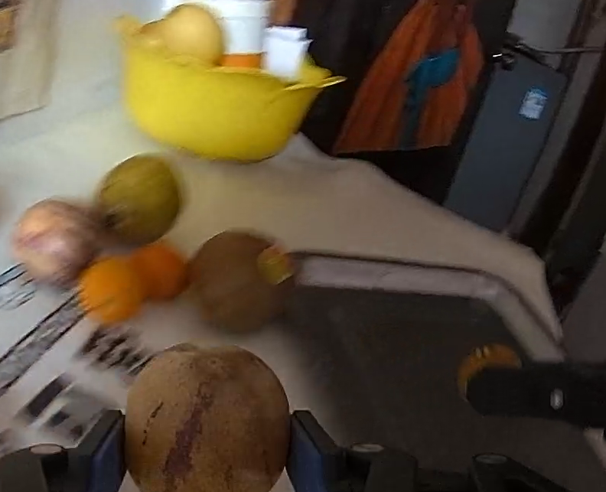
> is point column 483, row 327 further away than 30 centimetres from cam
yes
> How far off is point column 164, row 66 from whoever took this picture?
43.8 centimetres
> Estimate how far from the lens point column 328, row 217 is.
48.9 centimetres
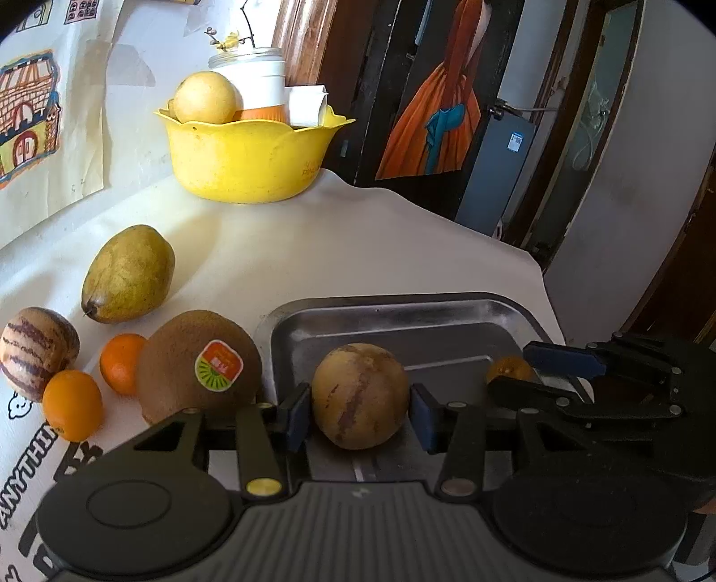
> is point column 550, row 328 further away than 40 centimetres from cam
no
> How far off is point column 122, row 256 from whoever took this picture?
15.0 centimetres
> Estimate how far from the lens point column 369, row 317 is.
21.8 centimetres
